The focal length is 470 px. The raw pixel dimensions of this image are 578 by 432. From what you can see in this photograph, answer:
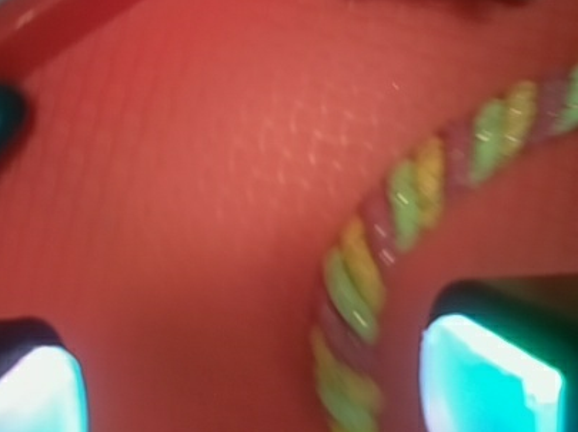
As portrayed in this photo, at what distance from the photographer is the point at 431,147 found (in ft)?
0.45

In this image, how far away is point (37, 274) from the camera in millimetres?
153

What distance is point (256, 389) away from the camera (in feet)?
0.50

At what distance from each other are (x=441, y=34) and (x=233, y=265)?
0.10 meters

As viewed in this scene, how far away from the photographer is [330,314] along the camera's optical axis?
13.5 centimetres

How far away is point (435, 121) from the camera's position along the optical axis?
0.494 ft

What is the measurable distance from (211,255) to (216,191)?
21mm

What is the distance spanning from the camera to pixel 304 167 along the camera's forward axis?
15.1cm

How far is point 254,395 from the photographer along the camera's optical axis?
152 mm

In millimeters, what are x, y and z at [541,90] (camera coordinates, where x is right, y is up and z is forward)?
(73, 36, 134)

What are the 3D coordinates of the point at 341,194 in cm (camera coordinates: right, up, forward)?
(1.7, 0.7, 15.1)

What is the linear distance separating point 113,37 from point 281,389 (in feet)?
0.42

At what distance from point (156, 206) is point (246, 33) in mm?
64

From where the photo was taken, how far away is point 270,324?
15.2cm

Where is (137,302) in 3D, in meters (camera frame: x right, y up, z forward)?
(-0.049, -0.029, 0.152)

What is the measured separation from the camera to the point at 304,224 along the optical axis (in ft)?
0.50

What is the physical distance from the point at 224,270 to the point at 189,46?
7.5 cm

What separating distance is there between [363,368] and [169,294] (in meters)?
0.06
